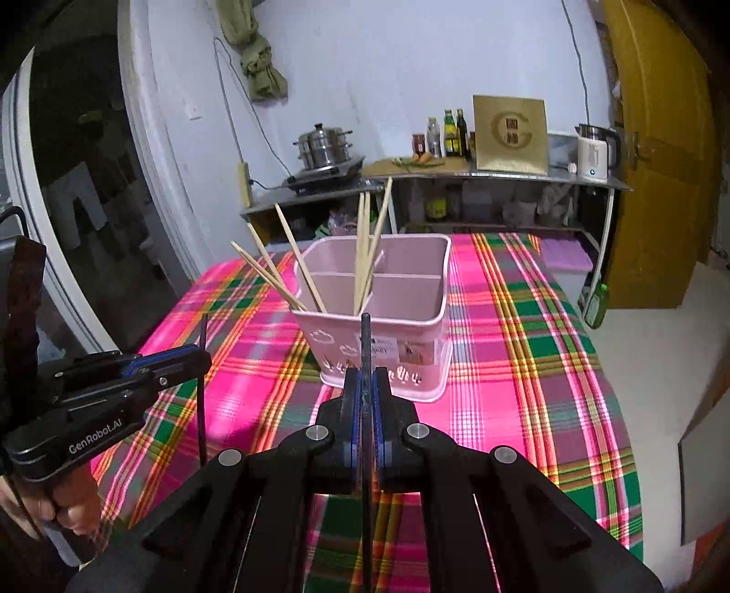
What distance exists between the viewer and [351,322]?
0.238 meters

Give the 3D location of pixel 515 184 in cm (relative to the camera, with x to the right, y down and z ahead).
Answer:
(77.8, -62.3, 118.9)

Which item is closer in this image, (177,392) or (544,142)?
(177,392)

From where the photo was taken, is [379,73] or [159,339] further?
[379,73]

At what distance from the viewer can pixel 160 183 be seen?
892mm

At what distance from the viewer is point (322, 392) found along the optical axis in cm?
31.0

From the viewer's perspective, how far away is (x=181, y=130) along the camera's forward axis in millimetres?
841

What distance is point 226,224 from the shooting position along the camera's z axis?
3.909 feet

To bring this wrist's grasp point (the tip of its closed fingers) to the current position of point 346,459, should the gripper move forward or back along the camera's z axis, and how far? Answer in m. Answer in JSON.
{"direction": "back", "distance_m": 0.059}

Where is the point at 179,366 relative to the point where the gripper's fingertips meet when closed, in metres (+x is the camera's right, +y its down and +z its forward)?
(-0.110, 0.000, 0.009)

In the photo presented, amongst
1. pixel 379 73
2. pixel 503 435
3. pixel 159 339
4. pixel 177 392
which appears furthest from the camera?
pixel 379 73

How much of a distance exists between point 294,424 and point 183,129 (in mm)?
1271

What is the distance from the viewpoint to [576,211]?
1130mm

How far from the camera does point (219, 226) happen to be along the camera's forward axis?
1.154 metres

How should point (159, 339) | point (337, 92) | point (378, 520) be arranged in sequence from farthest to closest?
point (337, 92) → point (159, 339) → point (378, 520)

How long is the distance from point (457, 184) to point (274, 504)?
1.475m

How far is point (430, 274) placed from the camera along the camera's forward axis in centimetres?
28.6

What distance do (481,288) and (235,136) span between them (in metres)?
1.372

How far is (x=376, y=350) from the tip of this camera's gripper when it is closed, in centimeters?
12.4

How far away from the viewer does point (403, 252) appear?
0.932 feet

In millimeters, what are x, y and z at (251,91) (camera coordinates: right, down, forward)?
(-634, -1215, 1142)

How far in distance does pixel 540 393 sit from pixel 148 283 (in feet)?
11.683

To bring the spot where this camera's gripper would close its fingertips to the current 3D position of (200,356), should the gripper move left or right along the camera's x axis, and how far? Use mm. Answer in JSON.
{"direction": "left", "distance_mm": 104}

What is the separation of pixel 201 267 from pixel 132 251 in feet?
7.586

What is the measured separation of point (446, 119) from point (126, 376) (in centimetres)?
152.1

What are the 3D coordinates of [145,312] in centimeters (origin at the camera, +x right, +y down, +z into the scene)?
(-205.3, 6.1, 206.4)

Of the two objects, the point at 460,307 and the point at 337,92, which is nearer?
the point at 460,307
